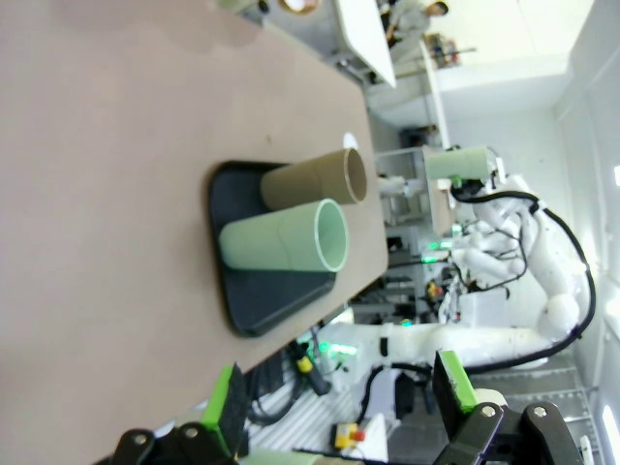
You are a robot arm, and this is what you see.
Measured side to side, is the cups at x=282, y=241 larger than 31 millimetres? Answer in JSON. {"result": true}
distance camera the cups at x=282, y=241
(Unit: mm) Answer in JSON. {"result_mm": 407}
Length of the cups at x=282, y=241 (longest side)? (Unit: mm) Answer in JSON. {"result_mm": 174}
